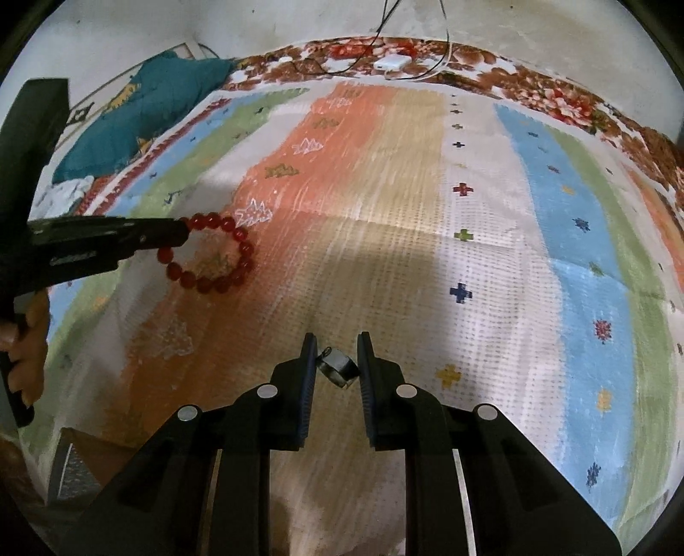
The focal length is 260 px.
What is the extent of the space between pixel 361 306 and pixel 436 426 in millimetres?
113

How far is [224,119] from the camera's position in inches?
16.51

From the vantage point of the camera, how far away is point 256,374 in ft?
0.50

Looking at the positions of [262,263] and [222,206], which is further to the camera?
[222,206]

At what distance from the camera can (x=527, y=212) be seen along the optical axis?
20.3 centimetres

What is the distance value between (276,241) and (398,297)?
0.11 meters

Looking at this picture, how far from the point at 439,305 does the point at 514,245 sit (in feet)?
0.31

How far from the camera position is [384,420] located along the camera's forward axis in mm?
72

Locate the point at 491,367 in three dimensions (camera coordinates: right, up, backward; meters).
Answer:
(0.092, -0.053, -0.136)

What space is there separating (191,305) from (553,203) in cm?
36.5

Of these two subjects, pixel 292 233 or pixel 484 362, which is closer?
pixel 484 362

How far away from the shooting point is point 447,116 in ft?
1.08

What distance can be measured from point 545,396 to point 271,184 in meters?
0.30

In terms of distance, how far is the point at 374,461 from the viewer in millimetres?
116

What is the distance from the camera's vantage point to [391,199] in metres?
0.23

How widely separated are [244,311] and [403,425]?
0.463ft

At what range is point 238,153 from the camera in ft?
1.03

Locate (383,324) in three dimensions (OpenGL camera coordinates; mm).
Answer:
(27, -28, -163)

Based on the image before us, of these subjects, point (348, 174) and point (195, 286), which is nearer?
point (195, 286)

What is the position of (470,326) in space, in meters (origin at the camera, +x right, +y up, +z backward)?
(0.083, -0.030, -0.153)

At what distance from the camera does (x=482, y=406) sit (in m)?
0.07

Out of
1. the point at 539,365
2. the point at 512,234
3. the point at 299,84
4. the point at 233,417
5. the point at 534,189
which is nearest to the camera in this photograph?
the point at 233,417

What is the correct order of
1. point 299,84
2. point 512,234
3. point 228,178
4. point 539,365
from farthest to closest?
point 299,84
point 228,178
point 512,234
point 539,365
